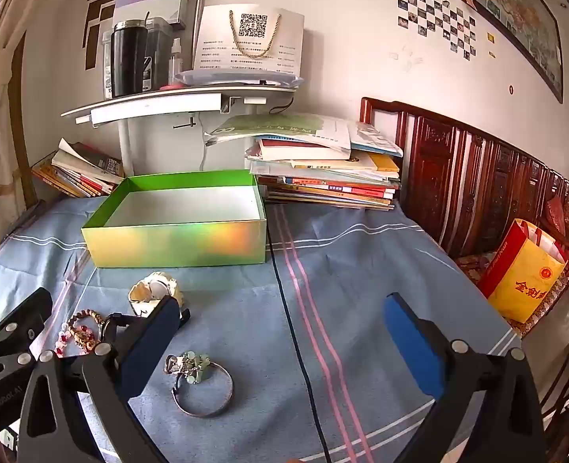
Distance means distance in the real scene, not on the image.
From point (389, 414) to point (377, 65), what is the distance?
808mm

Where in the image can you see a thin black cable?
[296, 346]

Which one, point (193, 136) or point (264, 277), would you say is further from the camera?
point (193, 136)

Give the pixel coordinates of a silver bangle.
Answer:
(207, 385)

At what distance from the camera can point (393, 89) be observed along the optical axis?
0.620 m

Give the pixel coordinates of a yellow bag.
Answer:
[523, 282]

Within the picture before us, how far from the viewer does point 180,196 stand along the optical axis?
1.536ft

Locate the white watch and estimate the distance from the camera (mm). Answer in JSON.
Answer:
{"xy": [153, 288], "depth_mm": 258}

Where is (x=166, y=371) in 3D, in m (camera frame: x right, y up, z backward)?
(-0.117, -0.139, -0.192)

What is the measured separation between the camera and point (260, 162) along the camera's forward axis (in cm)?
46.8

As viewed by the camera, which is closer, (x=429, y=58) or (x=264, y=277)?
(x=264, y=277)

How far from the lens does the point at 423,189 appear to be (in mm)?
777

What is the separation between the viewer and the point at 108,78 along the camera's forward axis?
1.156 ft

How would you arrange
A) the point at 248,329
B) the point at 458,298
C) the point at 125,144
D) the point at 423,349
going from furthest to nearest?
the point at 125,144
the point at 458,298
the point at 248,329
the point at 423,349

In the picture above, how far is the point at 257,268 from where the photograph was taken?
0.342 metres

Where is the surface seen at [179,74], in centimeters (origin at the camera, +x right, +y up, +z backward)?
(-18.8, 27.9, -33.9)

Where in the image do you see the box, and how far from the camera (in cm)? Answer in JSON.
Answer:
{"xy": [175, 243], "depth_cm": 30.1}

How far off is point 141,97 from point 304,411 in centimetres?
47.4

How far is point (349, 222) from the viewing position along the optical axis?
0.446m

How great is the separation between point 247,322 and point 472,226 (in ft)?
3.740

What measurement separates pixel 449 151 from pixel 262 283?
33.63 inches

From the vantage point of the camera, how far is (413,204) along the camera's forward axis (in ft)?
2.609
